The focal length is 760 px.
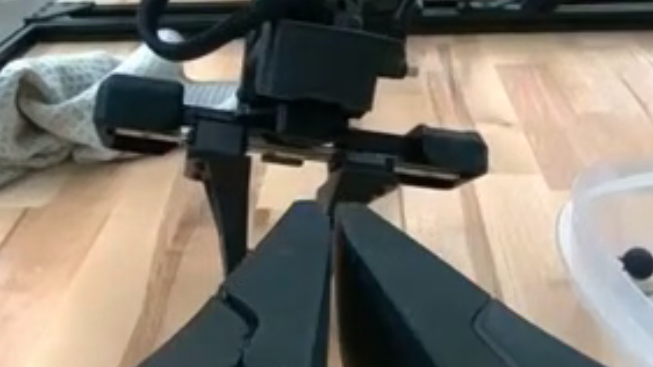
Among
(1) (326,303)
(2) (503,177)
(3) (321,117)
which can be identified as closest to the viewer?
(1) (326,303)

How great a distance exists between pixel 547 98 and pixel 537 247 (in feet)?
0.681

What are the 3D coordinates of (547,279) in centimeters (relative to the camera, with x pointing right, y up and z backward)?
(11.1, -4.8, -40.0)

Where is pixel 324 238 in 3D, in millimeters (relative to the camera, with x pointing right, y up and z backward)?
(-1, -6, -92)

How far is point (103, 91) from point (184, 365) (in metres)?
0.290

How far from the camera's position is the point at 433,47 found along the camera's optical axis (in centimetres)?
70.5

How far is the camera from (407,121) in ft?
1.861

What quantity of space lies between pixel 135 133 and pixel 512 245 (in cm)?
21.7

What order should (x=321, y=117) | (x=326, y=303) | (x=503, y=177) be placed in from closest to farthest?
(x=326, y=303), (x=321, y=117), (x=503, y=177)

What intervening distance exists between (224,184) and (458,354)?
284 mm

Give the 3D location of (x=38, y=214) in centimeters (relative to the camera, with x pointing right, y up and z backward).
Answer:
(-18.1, -2.0, -46.1)

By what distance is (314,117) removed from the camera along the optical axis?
335mm

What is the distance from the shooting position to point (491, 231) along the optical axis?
0.443 m

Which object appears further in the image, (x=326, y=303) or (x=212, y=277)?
(x=212, y=277)

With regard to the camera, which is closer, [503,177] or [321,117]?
[321,117]

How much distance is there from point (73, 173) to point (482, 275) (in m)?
0.279

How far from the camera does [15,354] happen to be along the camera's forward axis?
347 millimetres

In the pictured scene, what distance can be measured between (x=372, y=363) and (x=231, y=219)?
0.883 feet

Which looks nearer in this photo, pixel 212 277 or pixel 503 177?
pixel 212 277

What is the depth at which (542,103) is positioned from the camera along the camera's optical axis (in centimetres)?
59.2

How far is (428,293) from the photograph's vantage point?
77 mm

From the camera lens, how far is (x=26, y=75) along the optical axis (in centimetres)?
48.1

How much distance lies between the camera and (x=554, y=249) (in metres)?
0.427
